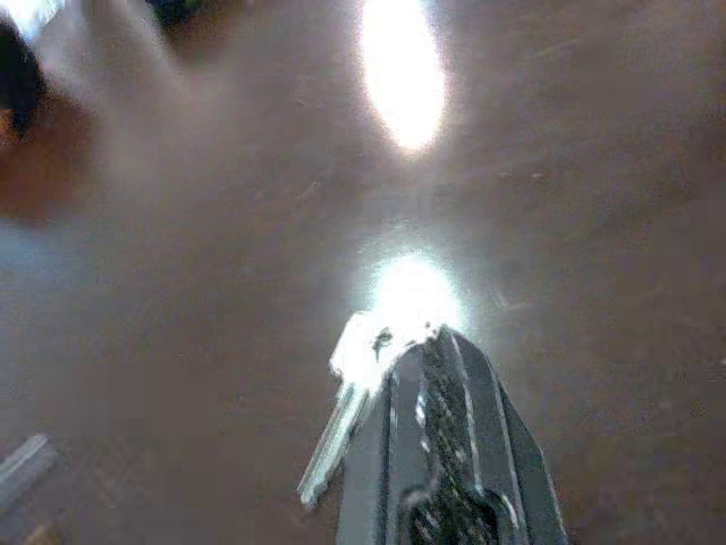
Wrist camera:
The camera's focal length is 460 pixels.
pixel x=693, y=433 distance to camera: 95 mm
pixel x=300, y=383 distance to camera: 127 mm
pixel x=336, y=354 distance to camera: 129 mm
